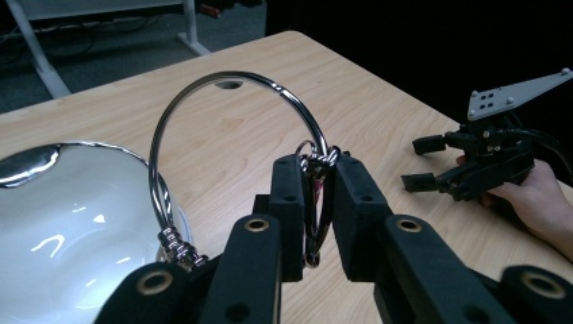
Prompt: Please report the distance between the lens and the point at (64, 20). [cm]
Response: 161.3 cm

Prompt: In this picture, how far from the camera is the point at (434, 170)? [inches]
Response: 16.2 in

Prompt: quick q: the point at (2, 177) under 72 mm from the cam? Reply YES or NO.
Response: NO

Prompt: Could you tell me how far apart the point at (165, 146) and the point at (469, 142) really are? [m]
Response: 0.376 m

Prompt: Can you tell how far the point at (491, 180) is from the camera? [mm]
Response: 311 mm

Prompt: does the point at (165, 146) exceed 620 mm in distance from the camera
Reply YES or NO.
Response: NO

